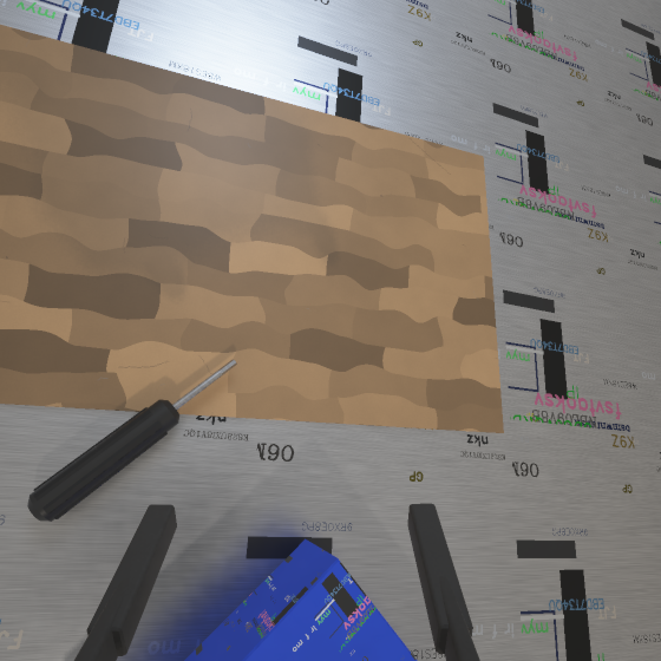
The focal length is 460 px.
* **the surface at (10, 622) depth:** 20.1 cm.
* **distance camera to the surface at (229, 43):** 31.6 cm.
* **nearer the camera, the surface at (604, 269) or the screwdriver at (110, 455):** The screwdriver at (110, 455).
